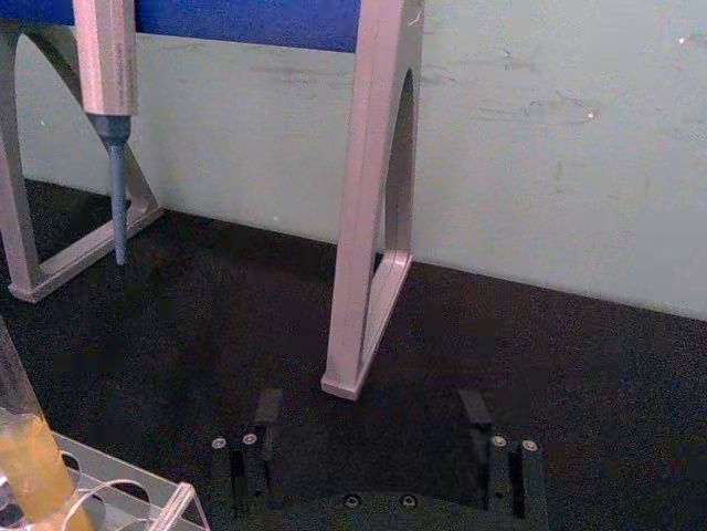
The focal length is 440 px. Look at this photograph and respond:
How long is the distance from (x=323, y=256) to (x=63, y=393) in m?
0.232

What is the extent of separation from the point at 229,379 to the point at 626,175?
32.9 centimetres

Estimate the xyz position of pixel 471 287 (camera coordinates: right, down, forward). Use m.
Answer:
(0.107, 0.019, 0.386)

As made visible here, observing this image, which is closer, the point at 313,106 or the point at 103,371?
the point at 103,371

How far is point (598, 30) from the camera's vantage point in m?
0.285

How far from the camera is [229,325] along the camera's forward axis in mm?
341

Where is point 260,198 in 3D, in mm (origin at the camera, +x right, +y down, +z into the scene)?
(-93, -69, 446)

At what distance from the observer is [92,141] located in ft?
1.563

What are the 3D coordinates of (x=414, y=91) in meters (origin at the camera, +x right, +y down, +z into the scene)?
(0.039, -0.106, 0.264)

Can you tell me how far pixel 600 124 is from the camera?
31.4 cm

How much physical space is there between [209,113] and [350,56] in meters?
0.150

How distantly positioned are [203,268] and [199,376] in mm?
128

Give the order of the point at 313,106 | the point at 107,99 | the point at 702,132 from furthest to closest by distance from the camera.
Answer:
1. the point at 313,106
2. the point at 702,132
3. the point at 107,99

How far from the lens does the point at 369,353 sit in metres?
0.312

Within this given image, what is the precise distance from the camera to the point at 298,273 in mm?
396

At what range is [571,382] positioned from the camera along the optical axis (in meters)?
0.303

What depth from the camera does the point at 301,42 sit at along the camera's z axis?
22.3cm

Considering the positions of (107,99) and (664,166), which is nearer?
(107,99)

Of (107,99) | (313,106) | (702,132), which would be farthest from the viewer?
(313,106)

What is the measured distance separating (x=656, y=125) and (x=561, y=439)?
0.743 feet

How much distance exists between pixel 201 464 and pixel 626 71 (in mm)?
372

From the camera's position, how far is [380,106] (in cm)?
21.6
